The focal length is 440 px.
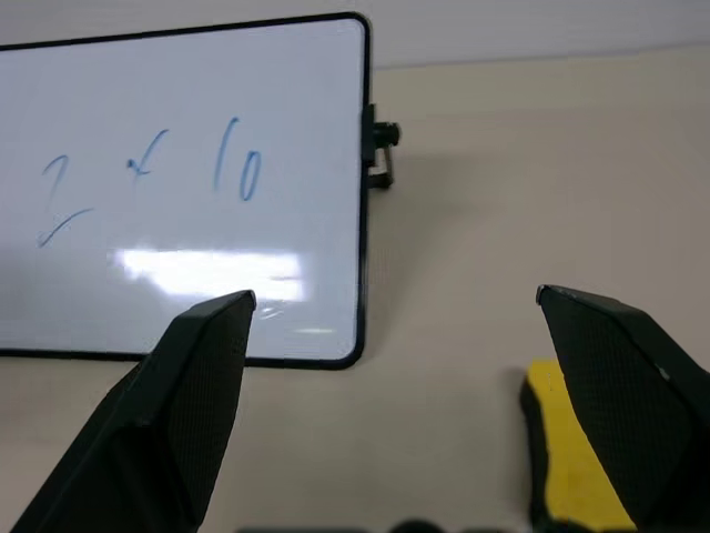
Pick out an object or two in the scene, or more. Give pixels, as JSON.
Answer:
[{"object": "eraser", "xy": [566, 468]}]

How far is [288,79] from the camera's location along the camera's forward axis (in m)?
0.264

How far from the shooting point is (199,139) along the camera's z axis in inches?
10.41

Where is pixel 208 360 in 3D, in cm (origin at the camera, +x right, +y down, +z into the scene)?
(-2.4, 1.6, 7.3)

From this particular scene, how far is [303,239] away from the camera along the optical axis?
0.246m

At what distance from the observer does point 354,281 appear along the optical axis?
238mm

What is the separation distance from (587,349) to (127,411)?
0.080 metres

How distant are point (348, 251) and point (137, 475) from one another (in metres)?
0.187

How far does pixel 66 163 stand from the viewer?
0.276 meters

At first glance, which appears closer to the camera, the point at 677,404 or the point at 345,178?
the point at 677,404

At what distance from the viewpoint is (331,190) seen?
0.813 ft

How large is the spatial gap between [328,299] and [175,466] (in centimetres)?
17.5

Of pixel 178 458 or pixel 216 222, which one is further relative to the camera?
pixel 216 222

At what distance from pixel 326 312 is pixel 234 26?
194 mm

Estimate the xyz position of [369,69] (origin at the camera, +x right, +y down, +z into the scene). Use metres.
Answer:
(0.012, -0.118, 0.261)

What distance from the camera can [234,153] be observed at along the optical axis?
0.851 ft

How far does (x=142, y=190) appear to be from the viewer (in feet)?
0.865
